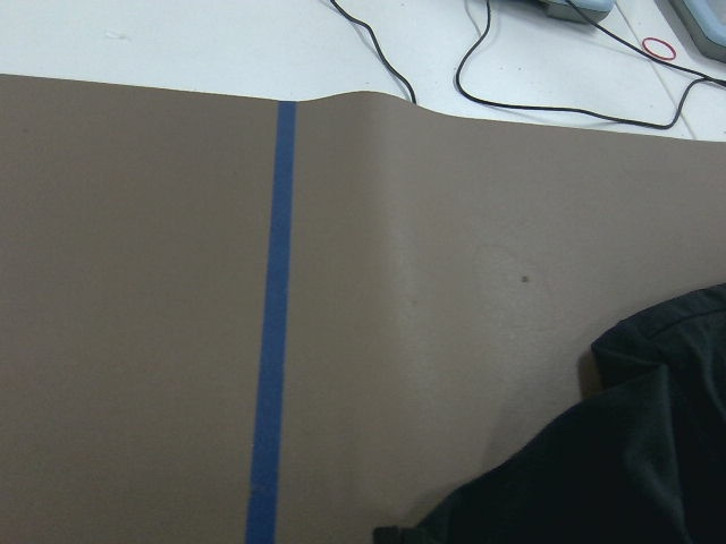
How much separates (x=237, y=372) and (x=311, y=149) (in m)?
0.135

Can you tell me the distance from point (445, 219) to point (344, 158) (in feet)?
0.215

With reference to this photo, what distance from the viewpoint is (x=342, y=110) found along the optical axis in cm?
30.9

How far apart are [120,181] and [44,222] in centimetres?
3.9

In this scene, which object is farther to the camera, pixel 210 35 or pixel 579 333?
pixel 210 35

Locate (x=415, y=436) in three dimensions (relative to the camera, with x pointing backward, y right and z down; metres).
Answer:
(-0.213, 0.021, 0.065)

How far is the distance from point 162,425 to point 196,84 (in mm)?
351

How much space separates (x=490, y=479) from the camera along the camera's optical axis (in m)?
0.205

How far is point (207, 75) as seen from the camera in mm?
470

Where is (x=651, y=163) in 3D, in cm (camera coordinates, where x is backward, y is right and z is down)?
(-33.0, 18.0, -7.0)

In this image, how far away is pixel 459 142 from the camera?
12.35 inches

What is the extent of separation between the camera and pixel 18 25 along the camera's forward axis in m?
0.469

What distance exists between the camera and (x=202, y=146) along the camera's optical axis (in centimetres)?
28.1

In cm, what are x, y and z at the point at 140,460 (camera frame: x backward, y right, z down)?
(-19.3, -8.2, 6.8)

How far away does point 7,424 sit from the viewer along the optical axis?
0.192 meters

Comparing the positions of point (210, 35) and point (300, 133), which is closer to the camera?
point (300, 133)

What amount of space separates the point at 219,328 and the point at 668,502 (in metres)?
0.190

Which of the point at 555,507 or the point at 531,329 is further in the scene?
the point at 531,329

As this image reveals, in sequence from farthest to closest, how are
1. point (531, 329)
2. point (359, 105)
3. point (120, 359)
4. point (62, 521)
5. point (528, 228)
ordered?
point (359, 105) > point (528, 228) > point (531, 329) > point (120, 359) > point (62, 521)

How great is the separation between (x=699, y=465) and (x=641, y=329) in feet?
0.206

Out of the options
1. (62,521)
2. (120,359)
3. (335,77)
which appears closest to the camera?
(62,521)

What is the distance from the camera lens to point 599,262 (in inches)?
10.98

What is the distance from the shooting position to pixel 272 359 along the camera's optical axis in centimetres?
22.1
